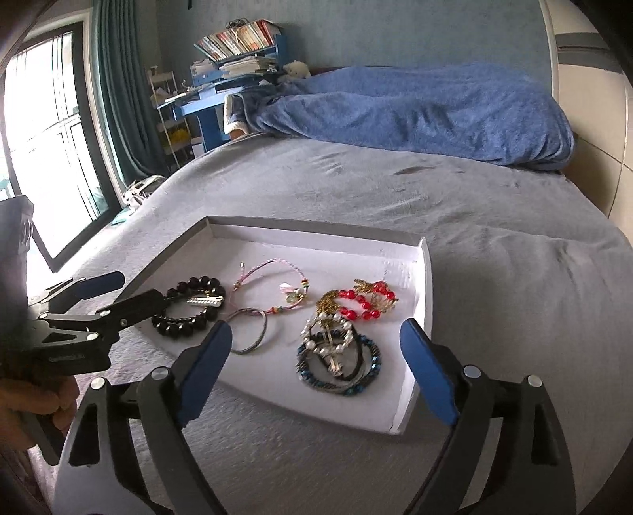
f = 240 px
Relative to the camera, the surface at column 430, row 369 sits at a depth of 0.076 metres.
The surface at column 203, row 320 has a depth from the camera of 0.209 metres.
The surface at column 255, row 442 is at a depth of 0.129 metres.
